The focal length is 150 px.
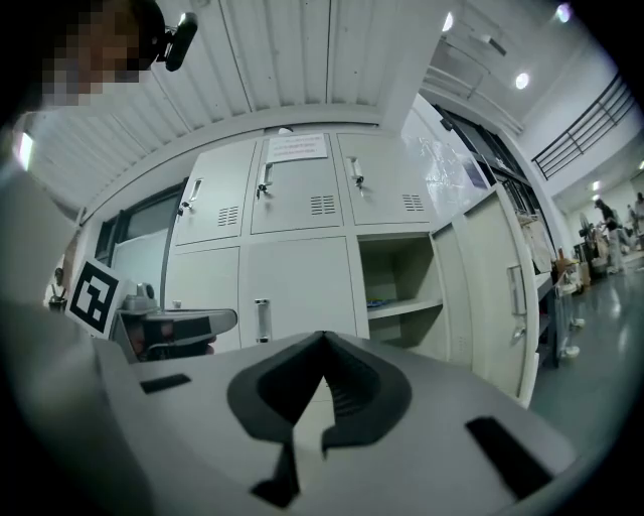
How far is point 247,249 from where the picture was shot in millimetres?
389

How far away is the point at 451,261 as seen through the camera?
1.117 ft

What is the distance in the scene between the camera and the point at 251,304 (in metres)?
0.35

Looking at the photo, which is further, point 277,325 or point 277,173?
point 277,173

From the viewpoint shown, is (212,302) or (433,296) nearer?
(212,302)

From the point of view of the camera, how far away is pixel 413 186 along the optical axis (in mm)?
452

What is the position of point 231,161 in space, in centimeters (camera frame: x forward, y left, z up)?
(47.5, 35.4, 37.1)

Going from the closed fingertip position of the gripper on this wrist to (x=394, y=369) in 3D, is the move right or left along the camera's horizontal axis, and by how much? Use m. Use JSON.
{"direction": "right", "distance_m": 0.039}

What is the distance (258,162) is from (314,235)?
359mm

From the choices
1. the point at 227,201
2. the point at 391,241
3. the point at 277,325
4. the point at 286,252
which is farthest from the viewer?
the point at 391,241

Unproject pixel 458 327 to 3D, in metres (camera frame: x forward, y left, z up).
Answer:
(0.308, -0.364, -0.187)

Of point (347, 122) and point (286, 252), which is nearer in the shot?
point (286, 252)

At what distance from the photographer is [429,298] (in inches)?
19.13

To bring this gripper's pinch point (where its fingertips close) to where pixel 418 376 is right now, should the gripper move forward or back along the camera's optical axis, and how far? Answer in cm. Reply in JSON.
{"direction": "back", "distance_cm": 5.9}

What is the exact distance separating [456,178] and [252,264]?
2.909ft

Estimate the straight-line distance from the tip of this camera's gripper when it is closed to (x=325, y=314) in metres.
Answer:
0.26

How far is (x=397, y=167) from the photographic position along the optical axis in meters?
0.47

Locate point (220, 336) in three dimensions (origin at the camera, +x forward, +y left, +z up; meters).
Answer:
(0.333, 0.274, -0.209)

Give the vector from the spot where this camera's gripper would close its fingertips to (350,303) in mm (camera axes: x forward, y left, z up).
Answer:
(250, -73, -59)

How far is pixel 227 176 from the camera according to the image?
456mm

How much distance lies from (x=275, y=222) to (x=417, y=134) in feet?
6.00

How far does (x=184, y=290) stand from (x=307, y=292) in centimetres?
38.6

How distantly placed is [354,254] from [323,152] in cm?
38.5

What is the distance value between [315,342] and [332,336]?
0.01 meters

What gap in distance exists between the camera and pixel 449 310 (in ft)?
1.15

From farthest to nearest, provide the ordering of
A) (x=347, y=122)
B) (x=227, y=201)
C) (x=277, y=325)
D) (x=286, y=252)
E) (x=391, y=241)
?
(x=347, y=122) > (x=391, y=241) > (x=227, y=201) > (x=286, y=252) > (x=277, y=325)

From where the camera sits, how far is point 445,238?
0.36m
